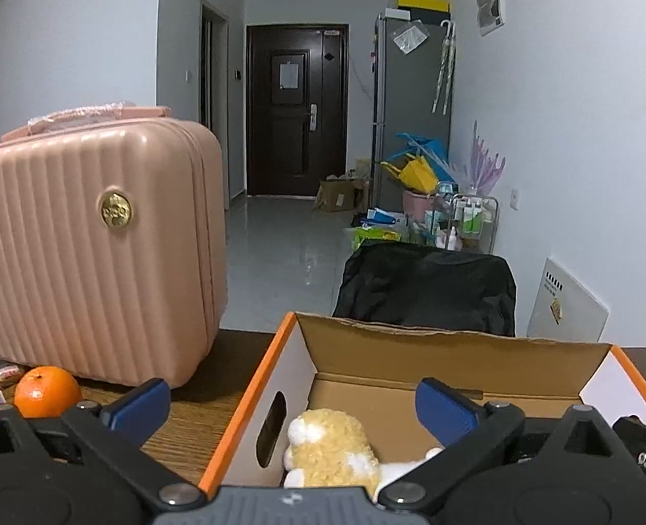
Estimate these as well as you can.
Depth-wise, which is further back, the cardboard box near (452, 350) or the plush toy near (330, 449)?

The cardboard box

The ribbed pink hard-shell case near (83, 262): less than 10 cm from camera?

No

If I'm looking through this camera, how far away is the point at (77, 318)?

28.3 cm

Which is at a greater distance from the camera, the smooth orange near (46, 391) or the point at (271, 120)?

The point at (271, 120)

What's the distance to the point at (210, 74) from the camera position?

337.9 cm

